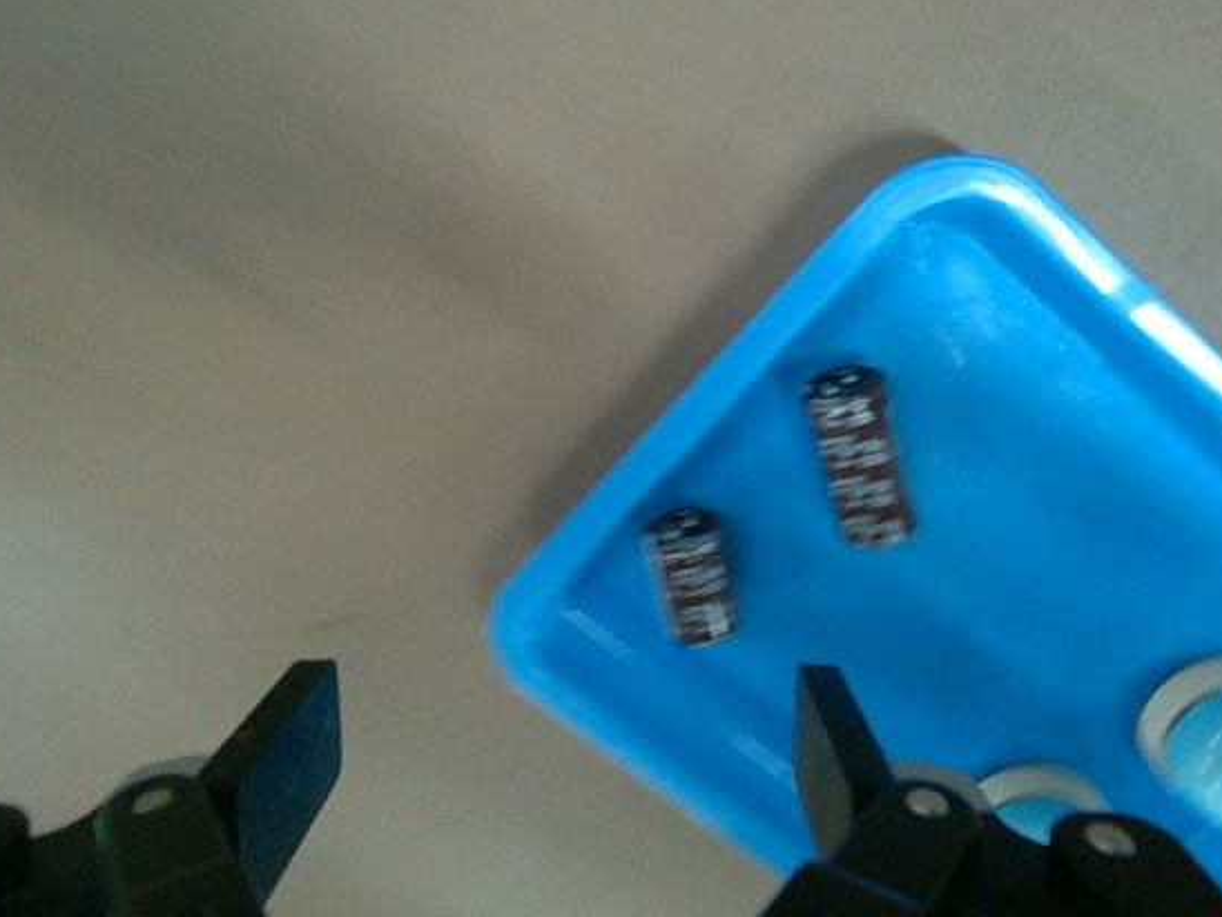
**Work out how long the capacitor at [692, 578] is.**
0.053 m.

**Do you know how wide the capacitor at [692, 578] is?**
0.028 m.

